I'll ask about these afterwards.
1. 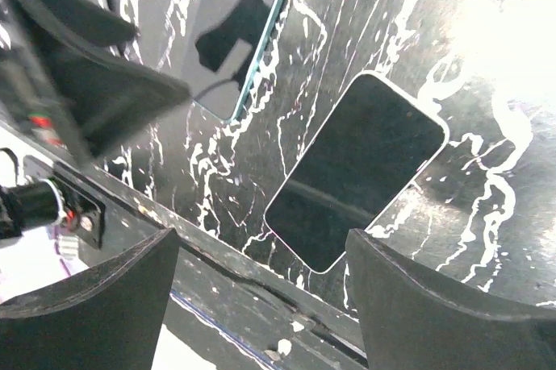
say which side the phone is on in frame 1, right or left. Right
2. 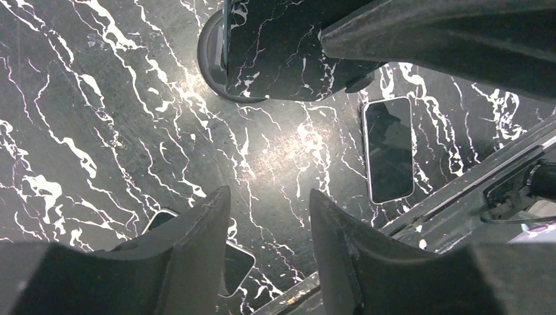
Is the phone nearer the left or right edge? Right
